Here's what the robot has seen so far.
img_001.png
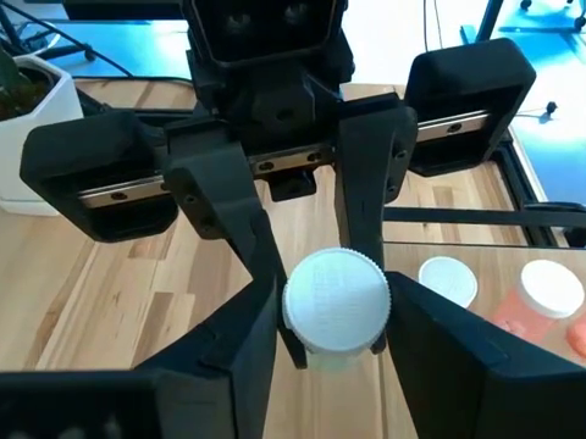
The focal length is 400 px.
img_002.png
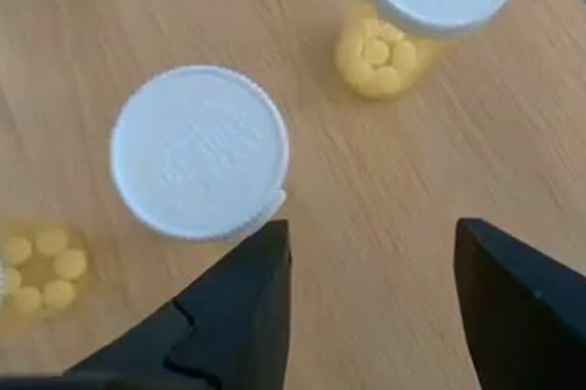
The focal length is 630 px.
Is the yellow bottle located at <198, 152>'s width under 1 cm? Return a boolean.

False

